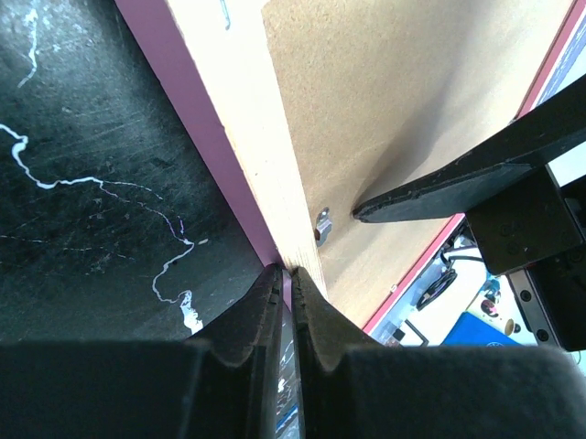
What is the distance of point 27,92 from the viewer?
6.4 cm

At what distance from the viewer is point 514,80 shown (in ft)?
0.989

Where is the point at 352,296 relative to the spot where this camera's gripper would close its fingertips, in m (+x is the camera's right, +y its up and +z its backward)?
(0.048, -0.039, -0.150)

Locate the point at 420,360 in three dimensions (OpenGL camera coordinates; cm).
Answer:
(1.0, -1.2, -3.2)

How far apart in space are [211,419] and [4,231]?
58 mm

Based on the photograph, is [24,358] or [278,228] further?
[278,228]

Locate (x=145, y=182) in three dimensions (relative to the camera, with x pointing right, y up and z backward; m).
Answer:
(-0.035, 0.009, -0.094)

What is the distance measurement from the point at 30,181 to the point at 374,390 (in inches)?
2.82

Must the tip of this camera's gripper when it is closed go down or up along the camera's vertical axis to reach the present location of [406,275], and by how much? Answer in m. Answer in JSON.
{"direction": "down", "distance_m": 0.045}

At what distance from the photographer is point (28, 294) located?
86 mm

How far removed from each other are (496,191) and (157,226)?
0.166 meters

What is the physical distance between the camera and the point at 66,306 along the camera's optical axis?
3.80 inches

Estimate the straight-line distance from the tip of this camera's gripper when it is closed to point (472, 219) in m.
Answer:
0.120

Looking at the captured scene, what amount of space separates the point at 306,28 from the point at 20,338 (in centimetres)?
9.9

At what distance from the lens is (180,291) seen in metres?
0.133

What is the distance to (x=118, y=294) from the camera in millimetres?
109

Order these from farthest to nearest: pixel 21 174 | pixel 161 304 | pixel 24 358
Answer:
pixel 161 304 → pixel 21 174 → pixel 24 358

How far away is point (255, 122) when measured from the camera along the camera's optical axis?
0.275 ft

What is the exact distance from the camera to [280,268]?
13.8 cm

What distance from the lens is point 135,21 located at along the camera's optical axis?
0.068 metres

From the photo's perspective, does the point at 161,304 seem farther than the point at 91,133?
Yes

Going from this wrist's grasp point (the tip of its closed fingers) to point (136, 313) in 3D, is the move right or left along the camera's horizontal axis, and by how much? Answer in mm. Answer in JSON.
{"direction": "left", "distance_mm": 45}

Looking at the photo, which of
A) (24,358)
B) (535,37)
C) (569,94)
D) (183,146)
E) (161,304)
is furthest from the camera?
(535,37)

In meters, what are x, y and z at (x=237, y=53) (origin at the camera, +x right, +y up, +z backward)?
(-0.010, 0.030, -0.070)

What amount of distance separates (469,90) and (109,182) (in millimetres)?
206

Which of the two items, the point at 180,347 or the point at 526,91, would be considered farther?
the point at 526,91
